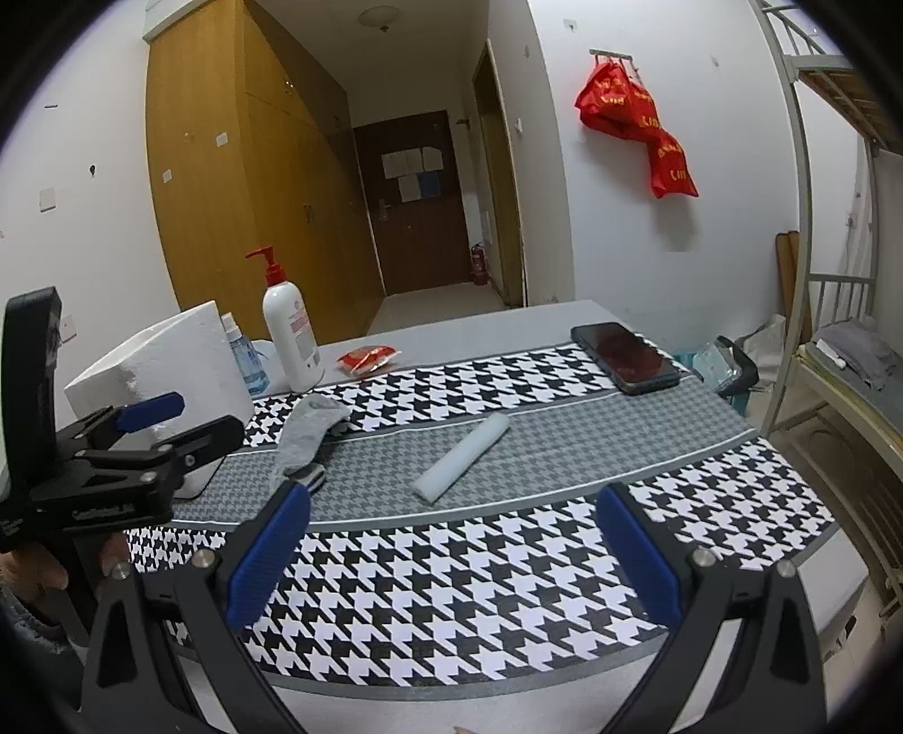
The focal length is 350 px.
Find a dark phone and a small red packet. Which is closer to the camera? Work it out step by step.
Dark phone: at (625, 358), depth ~ 35.6 cm
Small red packet: at (362, 360), depth ~ 43.5 cm
Depths: 35.6 < 43.5
Closer to the camera: dark phone
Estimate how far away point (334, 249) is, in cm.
224.0
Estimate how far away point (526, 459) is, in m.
0.269
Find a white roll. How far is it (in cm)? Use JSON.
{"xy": [472, 447], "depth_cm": 27.7}
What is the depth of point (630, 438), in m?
0.265
